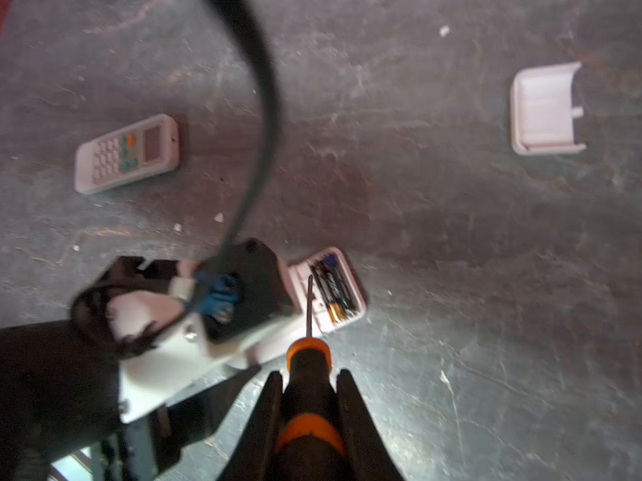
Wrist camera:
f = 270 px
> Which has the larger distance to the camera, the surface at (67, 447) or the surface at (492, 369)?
the surface at (492, 369)
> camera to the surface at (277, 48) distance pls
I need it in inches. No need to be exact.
10 inches
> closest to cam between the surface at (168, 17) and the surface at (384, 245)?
the surface at (384, 245)
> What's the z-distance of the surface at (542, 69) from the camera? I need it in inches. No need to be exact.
8 inches
